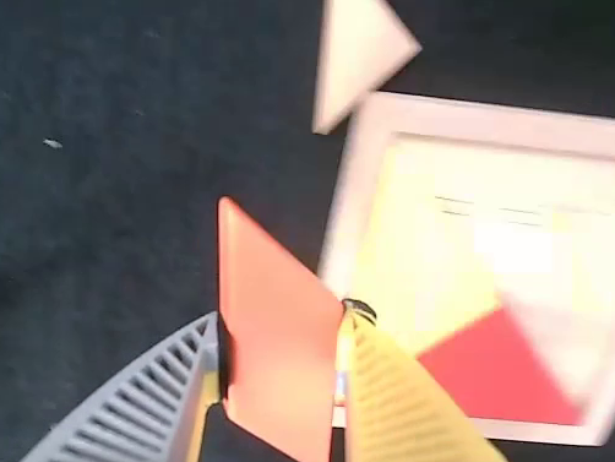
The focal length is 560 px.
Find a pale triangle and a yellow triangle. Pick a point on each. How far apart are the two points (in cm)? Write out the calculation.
Pale triangle: at (358, 38), depth ~ 15.4 cm
Yellow triangle: at (440, 303), depth ~ 18.6 cm
Gap across the image ~ 8.3 cm
Depth gap = 18.6 - 15.4 = 3.2 cm
Distance = sqrt(gap across the image**2 + depth gap**2) = sqrt(8.3**2 + 3.2**2) = 8.9 cm
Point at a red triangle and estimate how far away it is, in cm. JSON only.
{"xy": [493, 369], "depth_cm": 19.6}
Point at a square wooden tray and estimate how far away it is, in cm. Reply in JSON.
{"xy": [376, 117], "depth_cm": 16.2}
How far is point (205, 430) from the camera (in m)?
0.213
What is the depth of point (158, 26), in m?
0.151
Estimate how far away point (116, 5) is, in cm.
14.9
